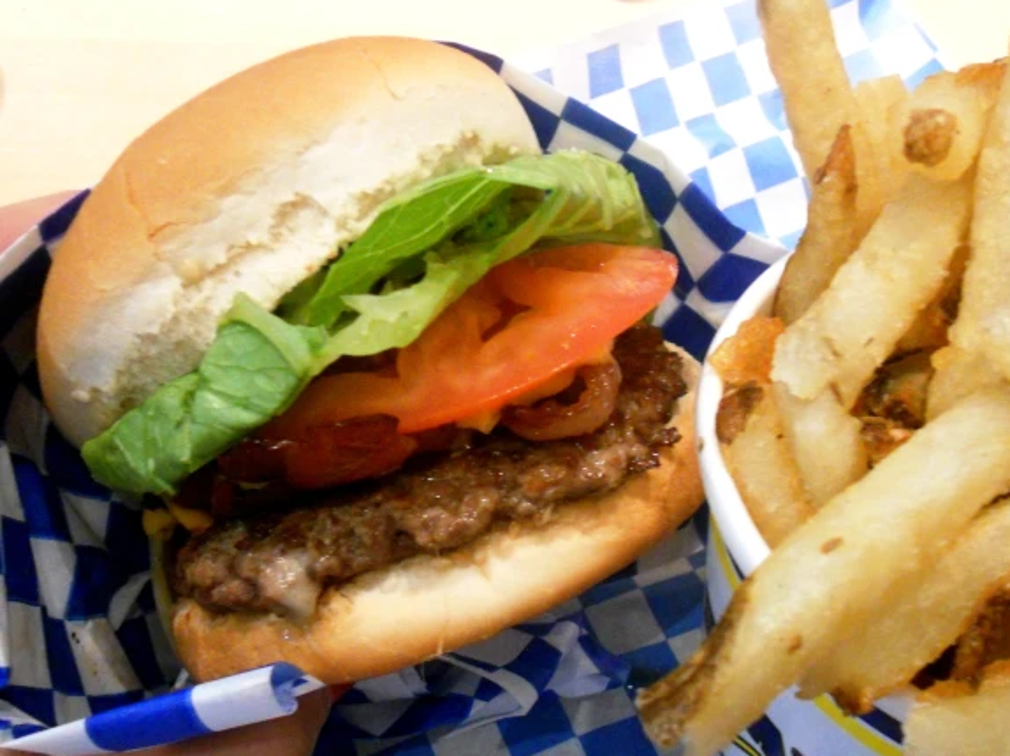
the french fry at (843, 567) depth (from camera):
159 mm
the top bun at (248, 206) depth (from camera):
234 mm
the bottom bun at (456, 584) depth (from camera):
243 mm
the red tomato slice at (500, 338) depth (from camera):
251 mm
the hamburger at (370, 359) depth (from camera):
252 mm
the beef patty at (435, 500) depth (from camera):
242 mm
